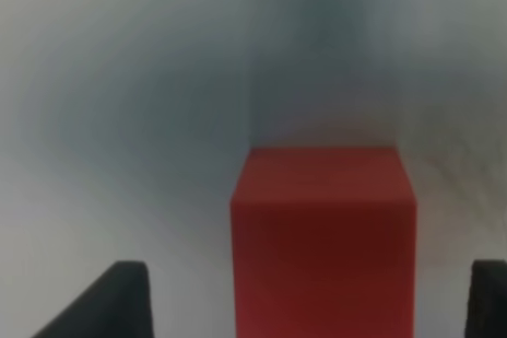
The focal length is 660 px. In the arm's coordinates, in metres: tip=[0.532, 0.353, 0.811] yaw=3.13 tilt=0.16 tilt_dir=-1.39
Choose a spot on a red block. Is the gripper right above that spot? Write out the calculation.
Red block: pixel (326, 216)
Going straight down, the gripper lands at: (317, 230)
Offset right in the picture ≈ 0.002 m
Offset up in the picture ≈ 0.003 m
Picture right, in the arm's axes = (cos(yaw), sin(yaw)) = (cos(3.13), sin(3.13)) = (-1.000, 0.012)
Picture up, in the arm's axes = (-sin(yaw), cos(yaw)) = (-0.012, -1.000)
Move = offset right · picture right + offset up · picture up = 0.002 · (-1.000, 0.012) + 0.003 · (-0.012, -1.000) = (-0.002, -0.003) m
New position = tip + move = (0.532, 0.353) + (-0.002, -0.003) = (0.530, 0.350) m
Distance to move = √((-0.002)² + (-0.003)²) = 0.004 m
Lined up (within 0.02 m)? 0.004 < 0.02, so yes
